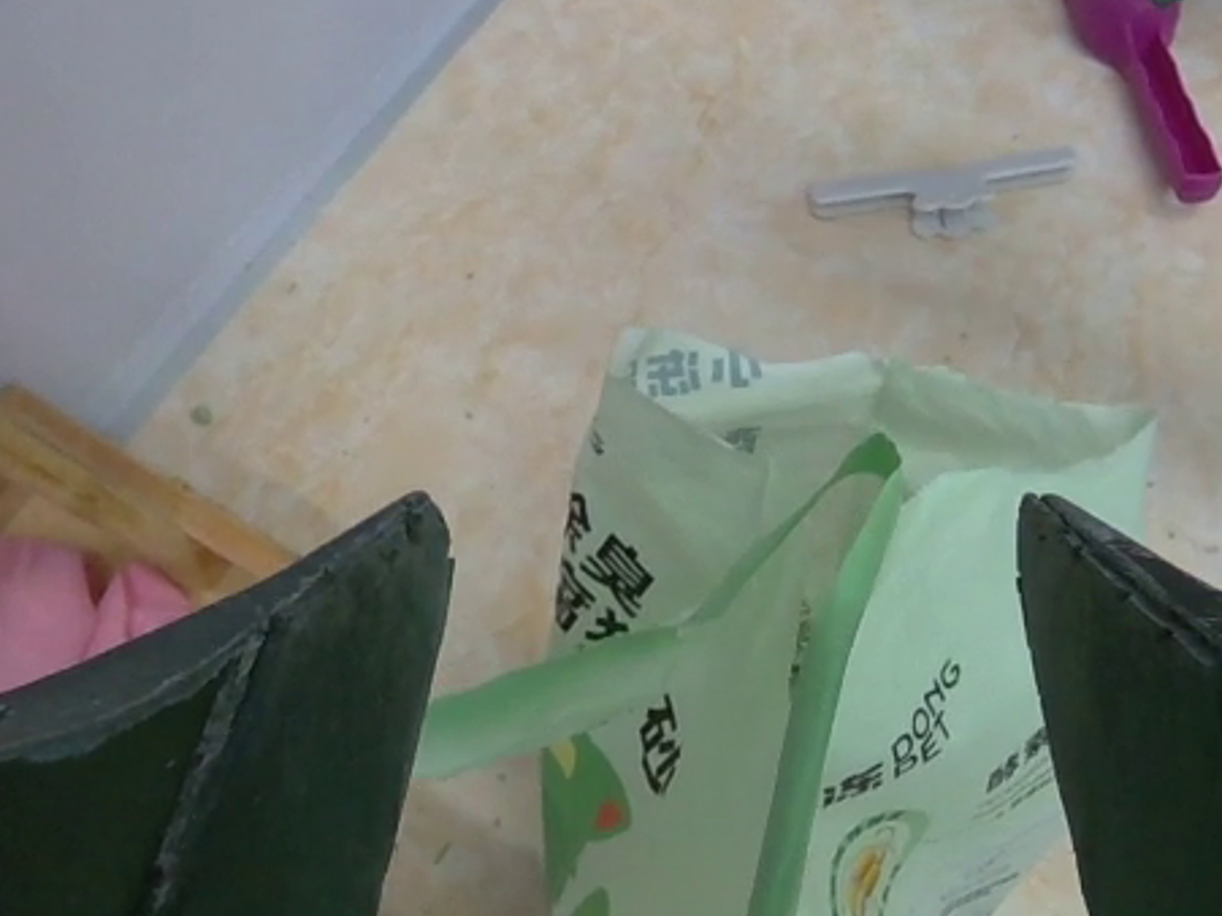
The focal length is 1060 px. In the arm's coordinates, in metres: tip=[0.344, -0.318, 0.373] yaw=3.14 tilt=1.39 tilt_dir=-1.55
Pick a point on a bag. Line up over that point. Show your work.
Bag: at (928, 659)
Going straight down, the gripper lands at: (854, 837)
Gap right in the image ≈ 0.030 m
Gap up in the image ≈ 0.012 m
Image right, in the arm's axes = (cos(yaw), sin(yaw)) = (cos(3.14), sin(3.14)) = (-1.000, 0.002)
Image up, in the arm's axes = (-sin(yaw), cos(yaw)) = (-0.002, -1.000)
Move = gap right × image right + gap up × image up = 0.030 × (-1.000, 0.002) + 0.012 × (-0.002, -1.000) = (-0.030, -0.012) m
Goal = tip + move = (0.344, -0.318) + (-0.030, -0.012) = (0.314, -0.330) m
Length of the move = √((-0.030)² + (-0.012)²) = 0.032 m
Lined up before moving (within 0.02 m)? 0.032 ≥ 0.02, so no
